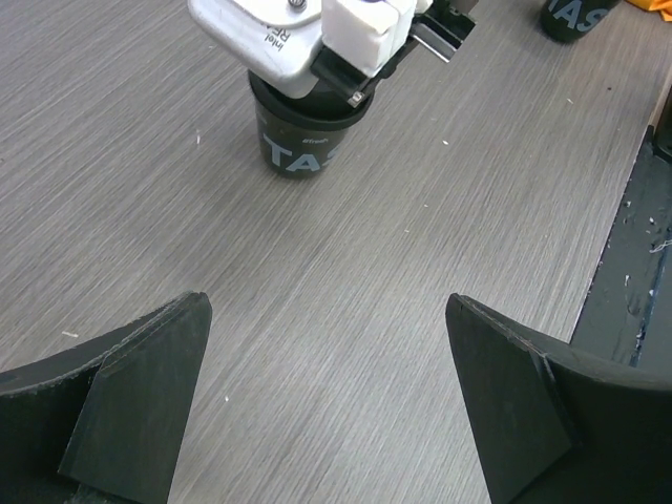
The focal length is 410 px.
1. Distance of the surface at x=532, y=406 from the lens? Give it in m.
It's 0.088 m away.
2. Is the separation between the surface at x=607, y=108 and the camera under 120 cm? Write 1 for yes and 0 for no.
1
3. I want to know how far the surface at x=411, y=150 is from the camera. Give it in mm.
It's about 408 mm away.
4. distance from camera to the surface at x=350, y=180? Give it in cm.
That's 38.1 cm.
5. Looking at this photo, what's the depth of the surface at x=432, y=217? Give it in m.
Roughly 0.383 m from the viewpoint.
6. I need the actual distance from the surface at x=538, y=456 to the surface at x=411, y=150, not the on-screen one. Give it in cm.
About 35.5 cm.
